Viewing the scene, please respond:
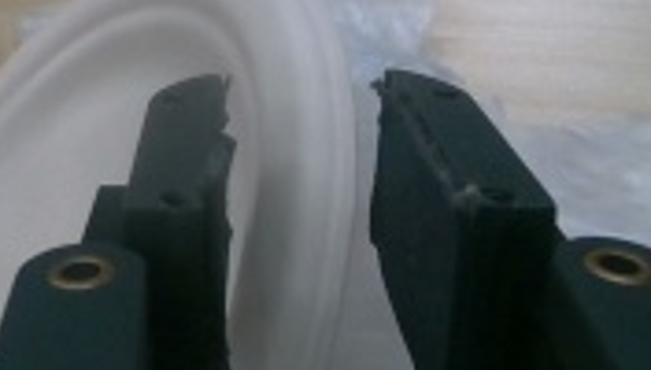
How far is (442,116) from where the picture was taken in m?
0.093

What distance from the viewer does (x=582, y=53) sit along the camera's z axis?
0.264 meters

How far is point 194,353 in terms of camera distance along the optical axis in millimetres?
80

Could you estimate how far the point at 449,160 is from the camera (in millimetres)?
83

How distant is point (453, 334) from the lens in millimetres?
80

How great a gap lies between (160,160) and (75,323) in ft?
0.082

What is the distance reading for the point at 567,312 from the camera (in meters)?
0.071

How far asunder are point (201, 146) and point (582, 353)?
1.66 inches

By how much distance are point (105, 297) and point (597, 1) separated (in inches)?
9.80

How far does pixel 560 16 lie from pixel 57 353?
248 millimetres

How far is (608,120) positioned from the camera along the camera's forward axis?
0.246 metres

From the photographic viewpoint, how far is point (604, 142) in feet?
0.791

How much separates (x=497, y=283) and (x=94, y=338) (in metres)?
0.038

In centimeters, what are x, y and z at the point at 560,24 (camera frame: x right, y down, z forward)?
(7.7, -5.4, 27.4)

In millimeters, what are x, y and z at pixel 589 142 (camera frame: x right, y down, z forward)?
(75, -13, 242)

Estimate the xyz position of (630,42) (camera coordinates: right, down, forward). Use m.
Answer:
(0.096, -0.046, 0.264)

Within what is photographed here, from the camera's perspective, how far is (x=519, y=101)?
0.840 feet
